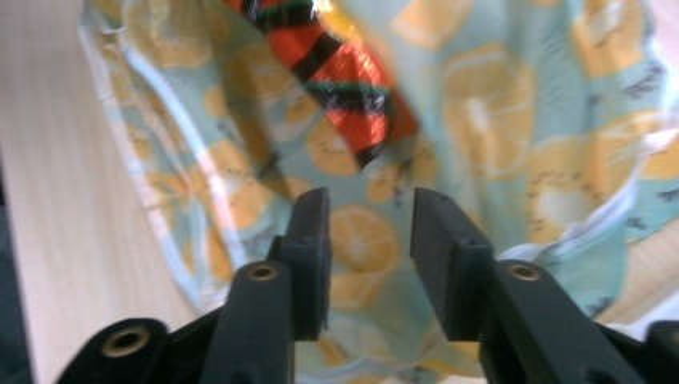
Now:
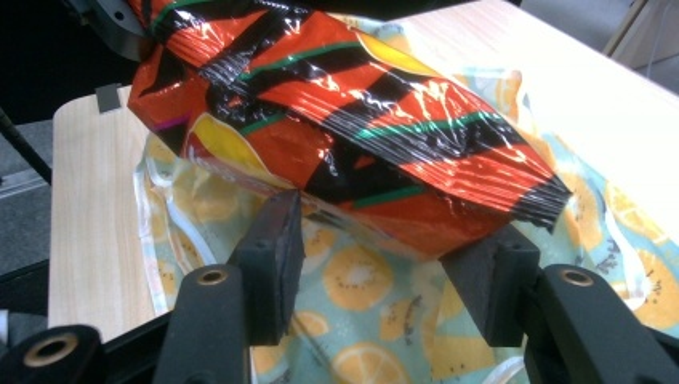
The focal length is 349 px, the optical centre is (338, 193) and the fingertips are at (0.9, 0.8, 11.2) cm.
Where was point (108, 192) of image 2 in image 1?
[54, 60]
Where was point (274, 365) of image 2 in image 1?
[255, 220]
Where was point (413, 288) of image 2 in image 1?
[403, 153]
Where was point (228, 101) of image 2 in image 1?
out of view
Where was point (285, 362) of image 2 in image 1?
[268, 218]
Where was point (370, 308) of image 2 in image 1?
[358, 172]
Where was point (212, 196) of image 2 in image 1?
[177, 38]
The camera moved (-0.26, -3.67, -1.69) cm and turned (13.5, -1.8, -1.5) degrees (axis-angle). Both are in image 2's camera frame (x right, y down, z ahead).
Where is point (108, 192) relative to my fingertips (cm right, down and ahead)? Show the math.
Same point in image 1: (54, 60)
Lens distortion: small
With the camera's turn undone = (54, 60) rotated by (-13.5, 1.8, 1.5) degrees = (90, 143)
Disparity in y = 143 - 192 = -49 px
Pixels from centre = 143 - 193 = -50 px
Depth = (focal length · move down - pixels from centre · move ahead) / disparity = (349 · (-3.67) - (-50) · (-1.69)) / (-49) = (-1280.83 - 84.5) / (-49) = -1365.33 / (-49) = 27.9 cm
Right of the camera ≈ -18.6 cm
Down from the camera ≈ 0.0 cm
From the fingertips = (right, down, depth) - fingertips = (-18.6, 0.0, 27.9) - (0.9, 0.8, 11.2) = (-19.5, -0.8, 16.7) cm
Between the fingers? no
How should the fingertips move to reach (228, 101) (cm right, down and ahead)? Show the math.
Same point in image 1: out of view, so can't triangulate
Depth ≈ 9.2 cm
Right of the camera = (x - centre x) · depth / focal length = (228 - 338) · 9.2 / 349 = -2.9 cm
Down from the camera = (y - centre y) · depth / focal length = (101 - 193) · 9.2 / 349 = -2.4 cm
From the fingertips = (right, down, depth) - fingertips = (-2.9, -2.4, 9.2) - (0.9, 0.8, 11.2) = (-3.8, -3.2, -2.0) cm
Between the fingers? no
